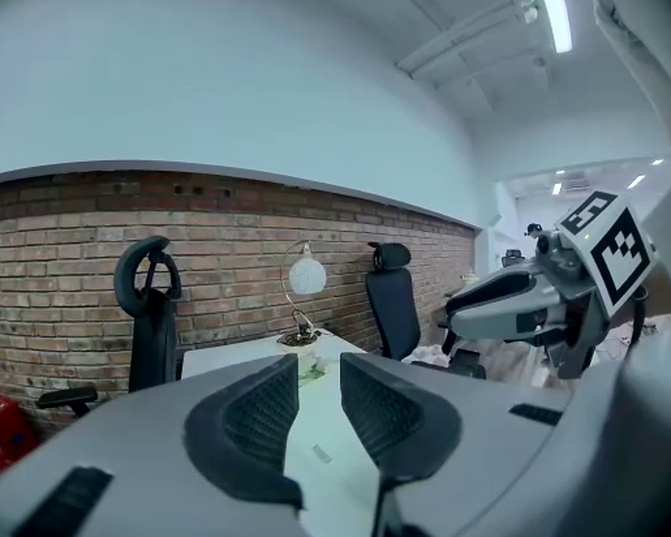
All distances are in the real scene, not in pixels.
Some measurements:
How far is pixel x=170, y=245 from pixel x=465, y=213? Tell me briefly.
About 249.0 centimetres.
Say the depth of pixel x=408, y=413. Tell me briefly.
Roughly 6.7 centimetres from the viewpoint.
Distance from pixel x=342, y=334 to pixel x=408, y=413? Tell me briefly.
That's roughly 105.1 centimetres.
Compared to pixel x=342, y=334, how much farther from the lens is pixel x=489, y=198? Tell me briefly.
Pixel x=489, y=198 is farther by 121.9 centimetres.
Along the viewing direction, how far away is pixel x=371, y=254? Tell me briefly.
Roughly 119.8 centimetres.
